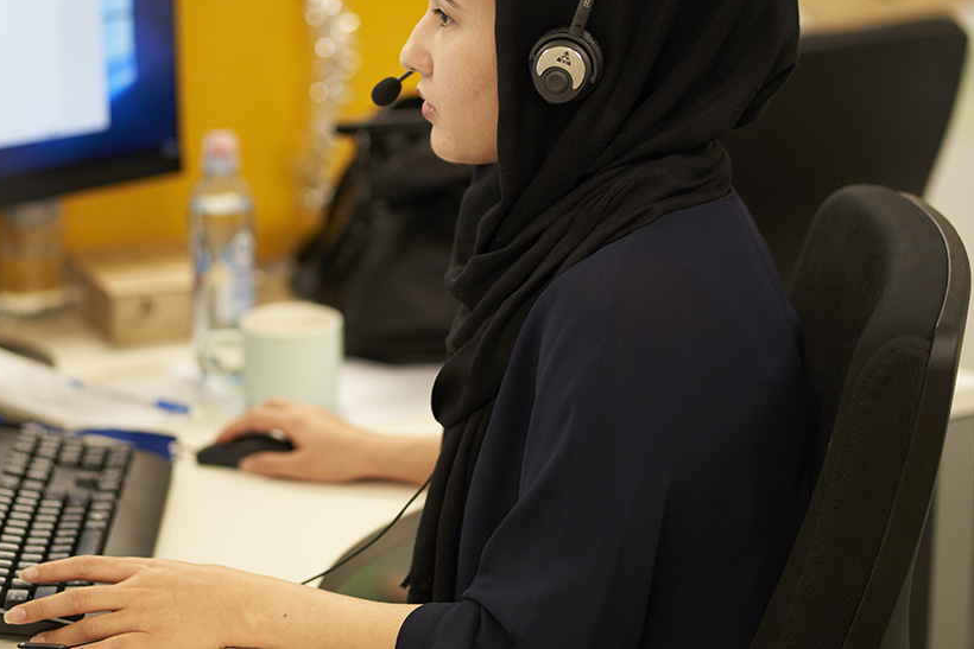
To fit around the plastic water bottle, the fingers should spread 0.2 feet.
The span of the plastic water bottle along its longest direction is 0.9 feet.
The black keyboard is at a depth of 5.3 feet.
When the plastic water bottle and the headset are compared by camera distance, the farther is the plastic water bottle.
